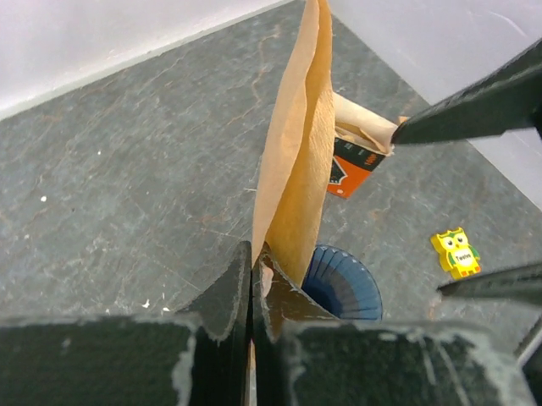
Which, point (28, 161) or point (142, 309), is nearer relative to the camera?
point (142, 309)

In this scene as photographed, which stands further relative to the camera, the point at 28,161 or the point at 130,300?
the point at 28,161

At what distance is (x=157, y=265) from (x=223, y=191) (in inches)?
5.53

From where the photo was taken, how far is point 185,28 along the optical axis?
645mm

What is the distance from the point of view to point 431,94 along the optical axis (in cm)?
71.3

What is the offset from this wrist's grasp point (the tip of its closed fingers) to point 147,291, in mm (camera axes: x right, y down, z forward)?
(-149, 93, 308)

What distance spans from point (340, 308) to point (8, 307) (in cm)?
38.3

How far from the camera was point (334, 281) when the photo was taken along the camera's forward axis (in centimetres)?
33.8

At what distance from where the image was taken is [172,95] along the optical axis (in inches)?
23.28

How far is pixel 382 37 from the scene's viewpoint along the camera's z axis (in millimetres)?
735

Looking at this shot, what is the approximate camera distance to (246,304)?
3.47 inches

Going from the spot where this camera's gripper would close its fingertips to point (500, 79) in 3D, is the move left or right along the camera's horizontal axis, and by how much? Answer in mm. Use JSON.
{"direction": "right", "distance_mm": 96}

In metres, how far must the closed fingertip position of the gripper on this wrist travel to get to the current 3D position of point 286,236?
0.03

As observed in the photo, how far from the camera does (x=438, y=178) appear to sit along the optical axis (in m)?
0.62

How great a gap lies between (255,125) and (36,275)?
14.75 inches

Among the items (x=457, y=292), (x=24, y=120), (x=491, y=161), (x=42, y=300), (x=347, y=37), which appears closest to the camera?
(x=457, y=292)

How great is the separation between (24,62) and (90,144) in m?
0.14

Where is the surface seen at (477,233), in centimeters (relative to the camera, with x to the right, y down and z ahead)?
(32.6, 4.8, 59.0)

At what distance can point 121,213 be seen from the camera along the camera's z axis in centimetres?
49.2

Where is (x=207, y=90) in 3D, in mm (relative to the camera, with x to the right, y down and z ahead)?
(-107, -187, 608)

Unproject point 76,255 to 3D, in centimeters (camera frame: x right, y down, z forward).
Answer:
(-24.9, 6.7, 45.8)

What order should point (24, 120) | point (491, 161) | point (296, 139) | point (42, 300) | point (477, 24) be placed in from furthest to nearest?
point (491, 161) → point (477, 24) → point (24, 120) → point (42, 300) → point (296, 139)

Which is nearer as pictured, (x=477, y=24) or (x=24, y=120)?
(x=24, y=120)

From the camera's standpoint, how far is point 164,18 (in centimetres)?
60.5

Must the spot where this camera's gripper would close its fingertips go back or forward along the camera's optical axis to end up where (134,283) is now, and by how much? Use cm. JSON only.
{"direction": "forward", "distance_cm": 30.9}

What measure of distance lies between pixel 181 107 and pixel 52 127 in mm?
193

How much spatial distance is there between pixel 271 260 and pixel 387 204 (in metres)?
0.50
